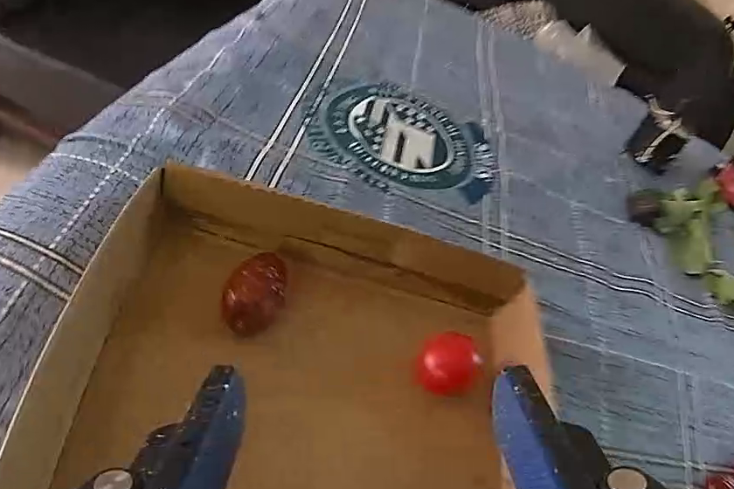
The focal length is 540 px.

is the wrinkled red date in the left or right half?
left
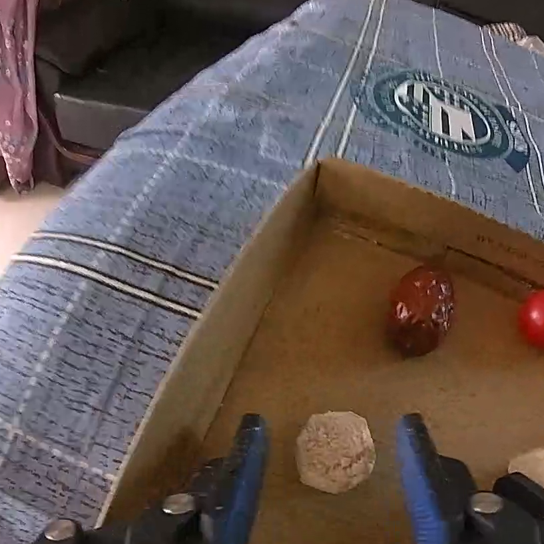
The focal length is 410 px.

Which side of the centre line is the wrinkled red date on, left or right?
right
